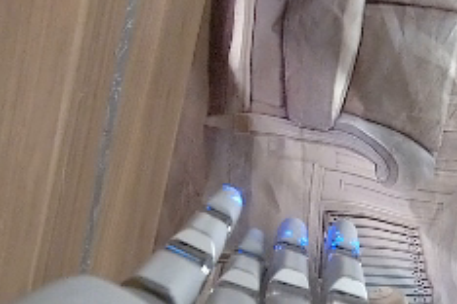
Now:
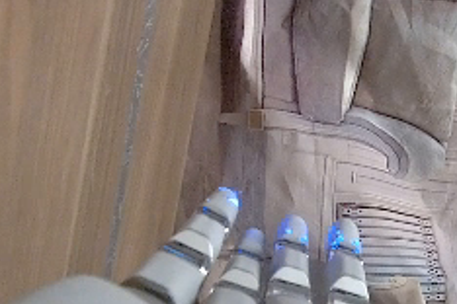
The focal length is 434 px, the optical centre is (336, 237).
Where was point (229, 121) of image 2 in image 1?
[215, 124]
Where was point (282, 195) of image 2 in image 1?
[267, 202]
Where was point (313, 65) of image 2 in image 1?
[303, 69]
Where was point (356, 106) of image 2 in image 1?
[346, 112]
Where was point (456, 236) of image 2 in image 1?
[443, 247]
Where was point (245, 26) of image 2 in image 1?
[234, 27]
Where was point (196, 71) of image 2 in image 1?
[182, 72]
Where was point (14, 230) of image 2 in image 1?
out of view
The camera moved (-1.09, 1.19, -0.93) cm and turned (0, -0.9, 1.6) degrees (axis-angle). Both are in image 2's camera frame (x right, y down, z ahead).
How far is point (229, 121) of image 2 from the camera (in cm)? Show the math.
Match in image 1: (215, 124)
Lens distortion: small, but non-square pixels can throw off triangulation
Depth by eye ≈ 62.6 cm
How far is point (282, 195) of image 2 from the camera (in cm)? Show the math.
Match in image 1: (267, 202)
Lens distortion: small
With the camera's turn undone = (267, 202) rotated by (0, 0.9, -1.6) degrees = (273, 204)
Parallax in x = 273 − 282 = -9 px, too small to triangulate
Depth by eye ≈ 62.3 cm
